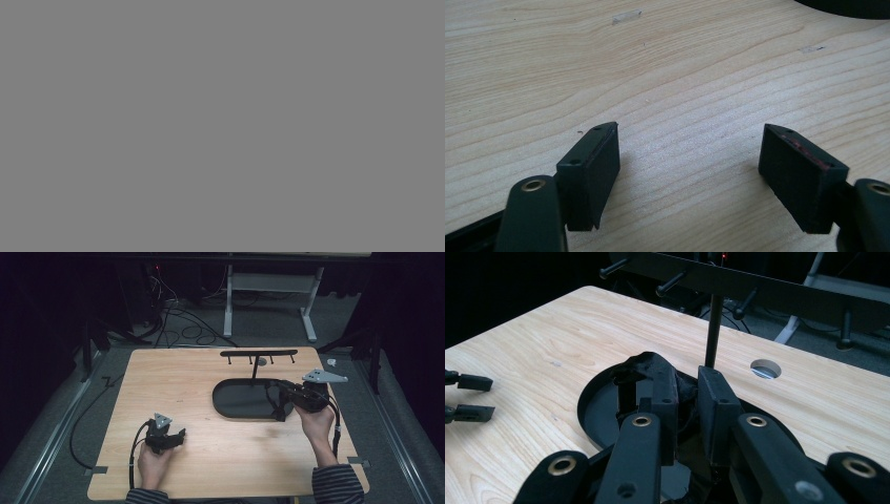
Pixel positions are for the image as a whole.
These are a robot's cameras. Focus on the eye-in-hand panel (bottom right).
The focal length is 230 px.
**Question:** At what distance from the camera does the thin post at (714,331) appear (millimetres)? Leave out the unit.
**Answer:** 236

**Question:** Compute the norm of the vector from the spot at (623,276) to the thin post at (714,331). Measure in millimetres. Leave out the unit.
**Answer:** 1411

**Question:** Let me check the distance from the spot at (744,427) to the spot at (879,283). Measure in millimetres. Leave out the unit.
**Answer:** 1876

